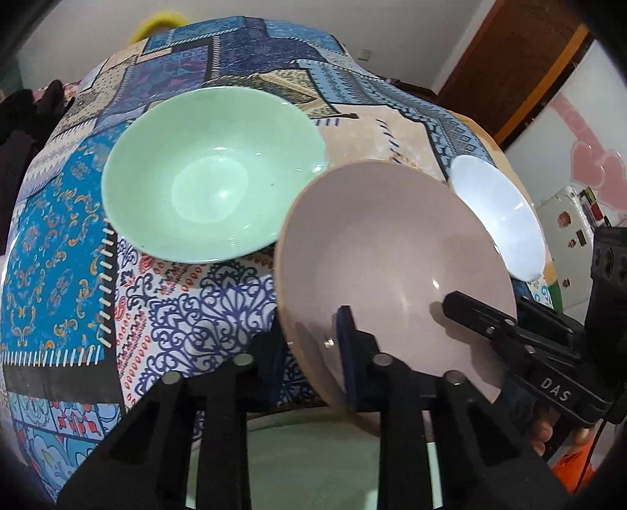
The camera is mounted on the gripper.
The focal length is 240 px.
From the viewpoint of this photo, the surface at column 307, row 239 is 0.111 m away.
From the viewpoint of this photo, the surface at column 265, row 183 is 0.167 m away.
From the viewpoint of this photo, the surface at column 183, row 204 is 0.152 m away.
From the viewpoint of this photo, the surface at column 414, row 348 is 0.131 m away.
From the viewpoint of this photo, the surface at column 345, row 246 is 0.136 m away.
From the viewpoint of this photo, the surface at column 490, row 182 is 0.202 m away.
